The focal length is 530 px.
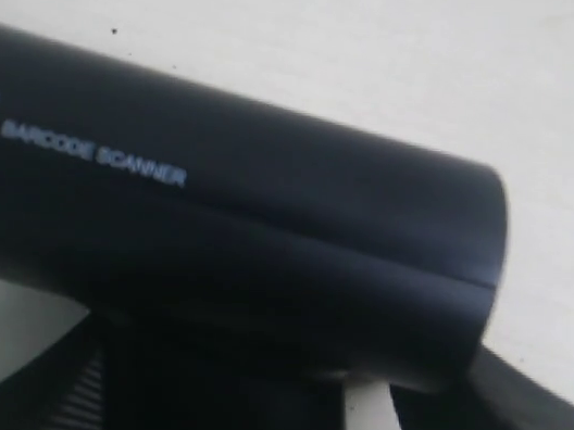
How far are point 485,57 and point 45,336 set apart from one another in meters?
0.140

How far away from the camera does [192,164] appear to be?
7.5cm

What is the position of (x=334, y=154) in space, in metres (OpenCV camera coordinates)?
(0.007, -0.009, 0.080)

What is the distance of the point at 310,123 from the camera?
0.085 meters

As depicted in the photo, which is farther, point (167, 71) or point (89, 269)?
point (167, 71)

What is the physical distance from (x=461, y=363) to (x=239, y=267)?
33 millimetres

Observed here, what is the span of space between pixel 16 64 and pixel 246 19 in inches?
3.37

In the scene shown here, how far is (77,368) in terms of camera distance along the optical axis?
0.276 feet

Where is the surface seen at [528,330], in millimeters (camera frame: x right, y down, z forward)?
(60, 29, 140)

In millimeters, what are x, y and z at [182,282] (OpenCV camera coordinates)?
(-15, 10, 75)

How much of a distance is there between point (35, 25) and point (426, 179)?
0.126m

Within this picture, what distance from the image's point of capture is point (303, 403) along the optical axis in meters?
0.094

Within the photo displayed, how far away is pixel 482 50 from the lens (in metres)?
0.153

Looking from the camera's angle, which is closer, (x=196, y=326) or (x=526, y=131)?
(x=196, y=326)

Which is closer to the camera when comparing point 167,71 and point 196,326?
point 196,326

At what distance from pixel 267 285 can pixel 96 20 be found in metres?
0.114

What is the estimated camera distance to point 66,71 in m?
0.080

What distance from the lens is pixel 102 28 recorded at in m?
0.150

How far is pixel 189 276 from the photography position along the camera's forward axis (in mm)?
75

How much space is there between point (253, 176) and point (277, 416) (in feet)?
0.139

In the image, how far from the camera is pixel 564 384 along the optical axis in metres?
0.138
